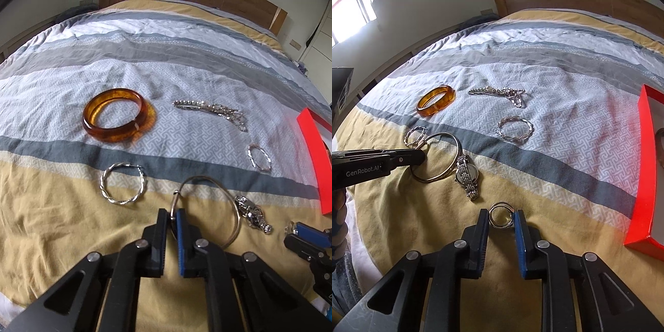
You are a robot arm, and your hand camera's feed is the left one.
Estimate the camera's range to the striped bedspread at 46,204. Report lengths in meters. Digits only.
0.11
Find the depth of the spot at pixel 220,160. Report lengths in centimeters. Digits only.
15
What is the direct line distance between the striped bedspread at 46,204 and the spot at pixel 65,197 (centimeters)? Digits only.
2
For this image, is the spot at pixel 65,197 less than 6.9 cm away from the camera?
No
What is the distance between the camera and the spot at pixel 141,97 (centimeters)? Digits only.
17
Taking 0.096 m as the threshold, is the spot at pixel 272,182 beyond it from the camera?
Yes
